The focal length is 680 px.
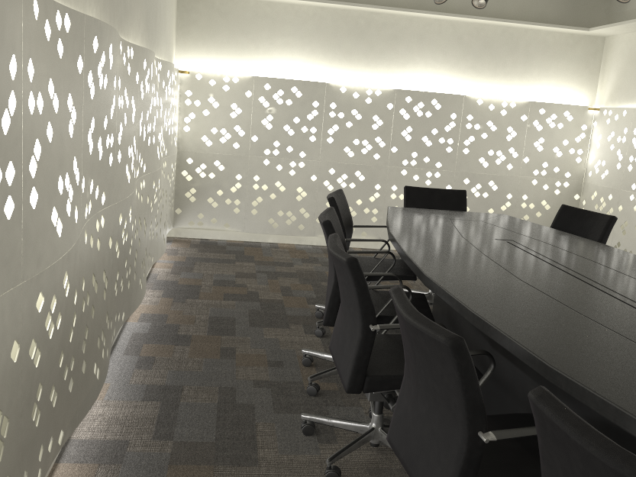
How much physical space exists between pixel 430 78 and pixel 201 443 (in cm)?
428

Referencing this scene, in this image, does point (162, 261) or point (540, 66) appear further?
point (540, 66)

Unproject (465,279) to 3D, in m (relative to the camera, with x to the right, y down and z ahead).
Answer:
(0.51, 0.14, 2.35)

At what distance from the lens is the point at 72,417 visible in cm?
216

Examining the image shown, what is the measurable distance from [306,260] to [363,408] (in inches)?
105

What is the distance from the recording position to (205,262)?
505 centimetres

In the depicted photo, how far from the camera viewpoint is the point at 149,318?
12.1 feet

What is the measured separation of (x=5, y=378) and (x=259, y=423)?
128 cm

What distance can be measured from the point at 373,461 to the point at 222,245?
3.53 metres

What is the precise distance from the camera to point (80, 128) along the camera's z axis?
78.9 inches

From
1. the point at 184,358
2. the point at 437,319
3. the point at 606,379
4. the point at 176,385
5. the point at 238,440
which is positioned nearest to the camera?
the point at 606,379

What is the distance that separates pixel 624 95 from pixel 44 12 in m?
5.15

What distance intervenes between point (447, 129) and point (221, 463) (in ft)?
14.2

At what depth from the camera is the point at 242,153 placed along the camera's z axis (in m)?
5.63

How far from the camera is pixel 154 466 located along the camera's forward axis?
222 centimetres

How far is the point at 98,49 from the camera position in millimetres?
2139

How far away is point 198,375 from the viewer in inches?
117

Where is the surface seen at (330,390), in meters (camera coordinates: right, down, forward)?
(0.05, 0.66, 2.94)

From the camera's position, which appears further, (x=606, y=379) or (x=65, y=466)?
(x=65, y=466)

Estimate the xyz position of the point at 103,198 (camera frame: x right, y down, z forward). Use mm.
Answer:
(-879, -163, 2771)

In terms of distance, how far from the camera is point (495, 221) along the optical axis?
12.5ft

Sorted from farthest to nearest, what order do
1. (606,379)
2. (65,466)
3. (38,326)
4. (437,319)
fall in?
(437,319) → (65,466) → (38,326) → (606,379)

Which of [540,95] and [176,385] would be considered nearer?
[176,385]
